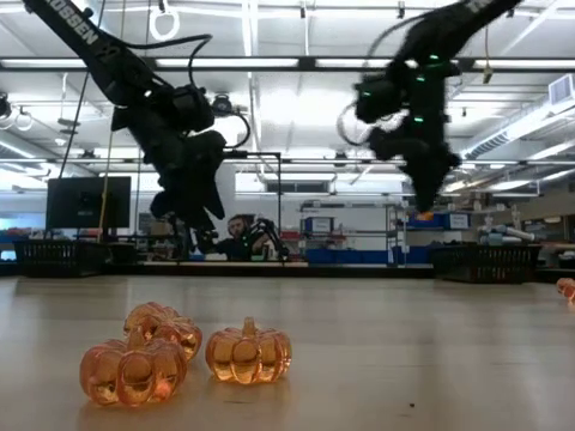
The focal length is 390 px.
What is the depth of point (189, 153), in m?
0.49
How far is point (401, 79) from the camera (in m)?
0.59
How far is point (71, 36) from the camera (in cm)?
52.5
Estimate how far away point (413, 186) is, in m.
0.58
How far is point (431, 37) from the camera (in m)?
0.55
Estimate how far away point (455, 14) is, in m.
0.54
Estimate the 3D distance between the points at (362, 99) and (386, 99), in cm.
3.9
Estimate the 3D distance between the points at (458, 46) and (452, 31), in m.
0.04
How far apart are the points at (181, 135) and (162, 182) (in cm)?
7.6
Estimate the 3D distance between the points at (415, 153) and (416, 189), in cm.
8.8
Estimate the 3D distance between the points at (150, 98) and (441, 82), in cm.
43.1
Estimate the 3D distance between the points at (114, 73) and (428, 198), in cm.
47.6
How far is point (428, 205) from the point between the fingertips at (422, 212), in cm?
1.4
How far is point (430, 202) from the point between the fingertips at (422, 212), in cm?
1.9
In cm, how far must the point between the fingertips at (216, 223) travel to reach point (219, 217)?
2.4
